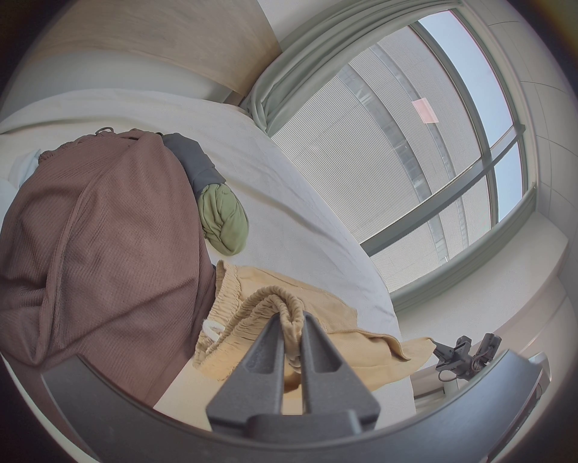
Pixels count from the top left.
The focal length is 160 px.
Depth reading at the spot at (x=335, y=178)?
A: 57.4 cm
B: 115.9 cm
C: 81.6 cm
Answer: B
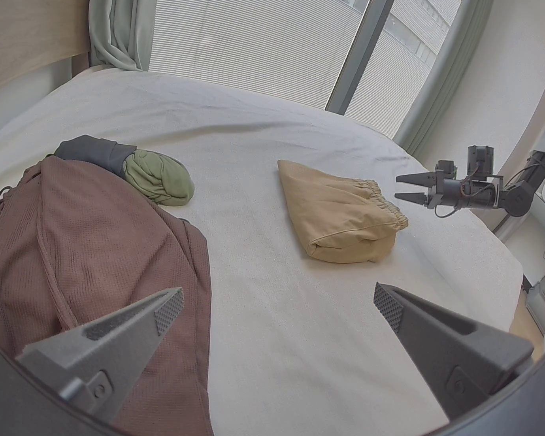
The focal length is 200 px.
Depth reading at the spot at (x=295, y=45)?
A: 27.4 cm
B: 98.8 cm
C: 14.4 cm
D: 52.1 cm
Answer: B
